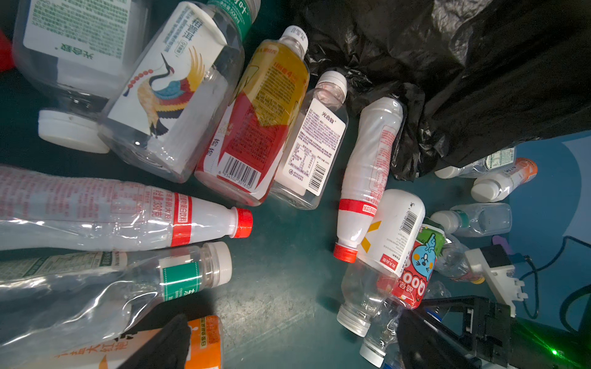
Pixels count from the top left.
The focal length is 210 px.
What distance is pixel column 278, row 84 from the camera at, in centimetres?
About 19.0 centimetres.
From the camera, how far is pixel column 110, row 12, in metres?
About 0.154 metres.
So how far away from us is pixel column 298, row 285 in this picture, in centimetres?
About 27.2 centimetres.
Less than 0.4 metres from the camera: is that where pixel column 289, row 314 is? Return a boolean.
True
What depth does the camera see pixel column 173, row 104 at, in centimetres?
About 15.0 centimetres.
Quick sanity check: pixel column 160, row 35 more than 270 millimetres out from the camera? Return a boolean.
False
